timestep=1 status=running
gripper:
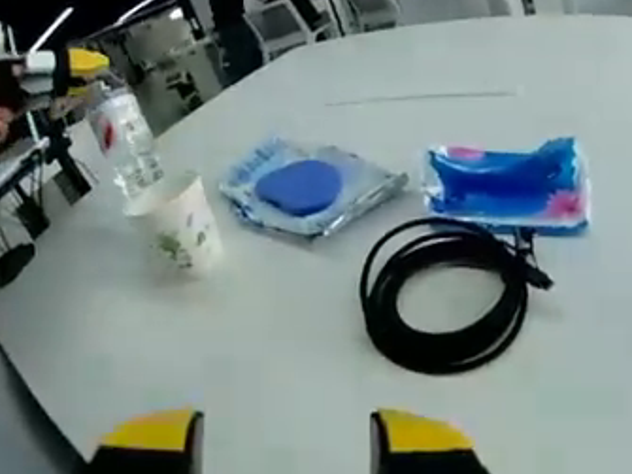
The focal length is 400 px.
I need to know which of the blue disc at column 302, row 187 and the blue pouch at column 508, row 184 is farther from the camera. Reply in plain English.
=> In terms of distance to the camera, between the blue disc at column 302, row 187 and the blue pouch at column 508, row 184 the larger belongs to the blue disc.
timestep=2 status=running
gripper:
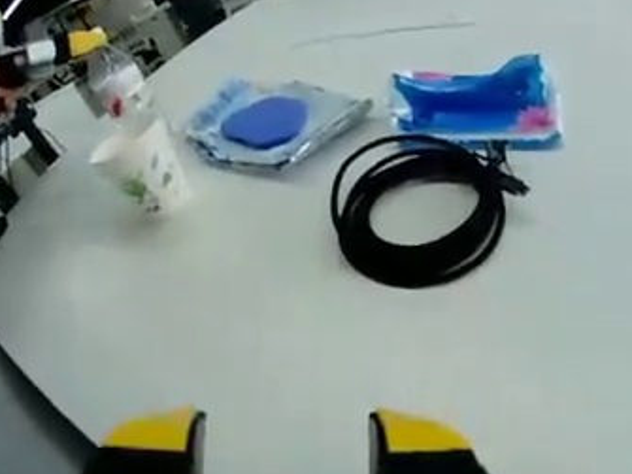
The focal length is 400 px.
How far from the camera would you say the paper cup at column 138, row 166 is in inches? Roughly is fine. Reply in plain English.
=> From where the picture was taken, the paper cup at column 138, row 166 is about 12 inches away.
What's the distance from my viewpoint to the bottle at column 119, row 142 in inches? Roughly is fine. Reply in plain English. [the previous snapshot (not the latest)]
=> The camera's distance to the bottle at column 119, row 142 comes out to 14 inches.
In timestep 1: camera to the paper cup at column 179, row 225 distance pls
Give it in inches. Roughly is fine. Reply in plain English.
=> As far as I can tell, the paper cup at column 179, row 225 is 12 inches from the camera.
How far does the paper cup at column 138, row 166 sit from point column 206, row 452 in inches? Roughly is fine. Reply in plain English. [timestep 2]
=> The estimated distance from the paper cup at column 138, row 166 to point column 206, row 452 is 9 inches.
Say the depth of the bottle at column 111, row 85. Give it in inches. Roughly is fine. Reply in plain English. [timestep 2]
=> The bottle at column 111, row 85 lies at roughly 16 inches from the camera.
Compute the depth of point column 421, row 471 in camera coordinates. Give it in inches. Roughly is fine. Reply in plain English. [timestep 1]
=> Along the camera's viewing axis, point column 421, row 471 is 3 inches out.
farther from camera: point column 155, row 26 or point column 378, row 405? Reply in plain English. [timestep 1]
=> Measured from the camera, the farther of point column 155, row 26 and point column 378, row 405 is point column 155, row 26.
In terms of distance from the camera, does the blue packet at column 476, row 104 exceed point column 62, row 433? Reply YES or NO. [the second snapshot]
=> YES.
